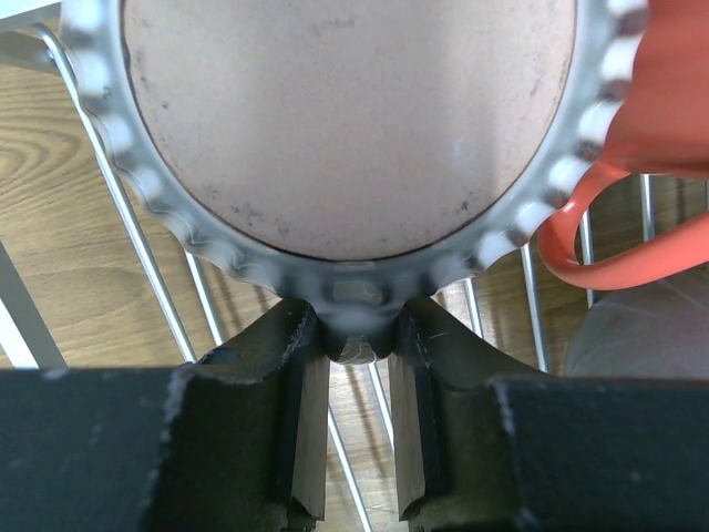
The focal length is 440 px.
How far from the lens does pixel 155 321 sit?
0.720ft

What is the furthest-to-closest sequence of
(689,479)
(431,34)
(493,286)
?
(493,286) > (431,34) > (689,479)

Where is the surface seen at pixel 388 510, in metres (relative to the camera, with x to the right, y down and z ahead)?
(0.020, 0.124, 0.232)

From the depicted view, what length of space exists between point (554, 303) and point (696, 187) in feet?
0.26

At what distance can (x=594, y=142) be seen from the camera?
8.4cm

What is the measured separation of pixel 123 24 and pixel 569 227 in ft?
0.42

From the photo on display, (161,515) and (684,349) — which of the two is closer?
(161,515)

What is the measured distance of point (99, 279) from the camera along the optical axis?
216 millimetres

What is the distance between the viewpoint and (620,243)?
18.9 centimetres

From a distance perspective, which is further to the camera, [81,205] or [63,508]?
[81,205]

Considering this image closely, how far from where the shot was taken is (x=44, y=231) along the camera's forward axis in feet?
0.69

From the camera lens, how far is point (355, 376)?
21.7 cm

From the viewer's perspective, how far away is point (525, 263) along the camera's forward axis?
0.19 meters

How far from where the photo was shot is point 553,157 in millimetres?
86

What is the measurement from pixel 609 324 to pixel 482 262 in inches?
3.25

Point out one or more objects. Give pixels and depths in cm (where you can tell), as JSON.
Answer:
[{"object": "ribbed whitish cup", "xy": [342, 121], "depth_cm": 8.1}, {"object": "orange-handled mug", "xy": [685, 111]}]

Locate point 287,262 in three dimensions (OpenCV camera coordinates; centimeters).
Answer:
(-1.4, -0.3, 9.5)

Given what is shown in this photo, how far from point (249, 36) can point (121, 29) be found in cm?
2.2
